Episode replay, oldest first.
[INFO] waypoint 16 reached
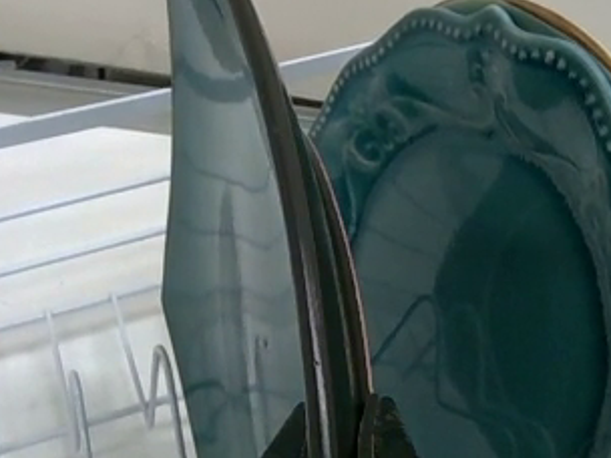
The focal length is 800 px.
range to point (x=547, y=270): 8.6 in.
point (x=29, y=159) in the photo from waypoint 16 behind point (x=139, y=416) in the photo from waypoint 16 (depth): 4.2 in.
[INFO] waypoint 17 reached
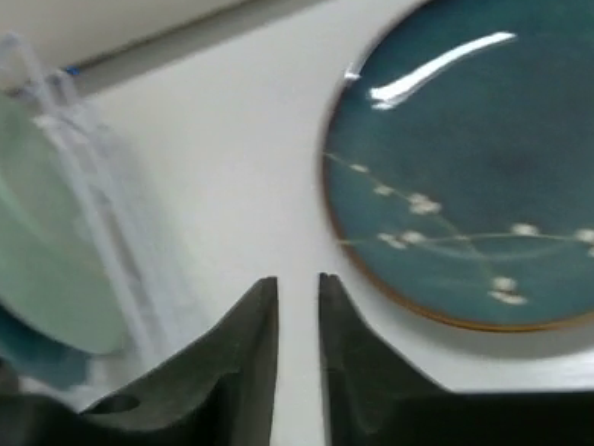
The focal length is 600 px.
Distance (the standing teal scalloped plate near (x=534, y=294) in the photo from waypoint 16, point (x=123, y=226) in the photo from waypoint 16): 10.2 in.
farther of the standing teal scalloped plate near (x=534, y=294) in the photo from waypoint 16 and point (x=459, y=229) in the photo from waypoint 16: Point (x=459, y=229) in the photo from waypoint 16.
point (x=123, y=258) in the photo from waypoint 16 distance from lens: 16.3 in.
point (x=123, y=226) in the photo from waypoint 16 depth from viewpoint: 16.8 in.
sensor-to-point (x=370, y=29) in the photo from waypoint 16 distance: 18.2 in.
